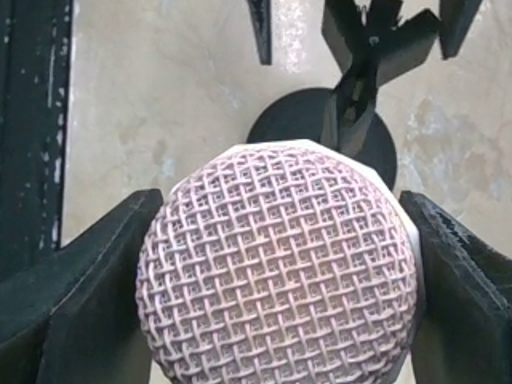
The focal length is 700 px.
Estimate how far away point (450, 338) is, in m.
0.104
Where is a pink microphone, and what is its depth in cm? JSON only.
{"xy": [279, 280], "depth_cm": 11.0}
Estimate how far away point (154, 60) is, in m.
0.520
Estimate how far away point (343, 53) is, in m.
0.298
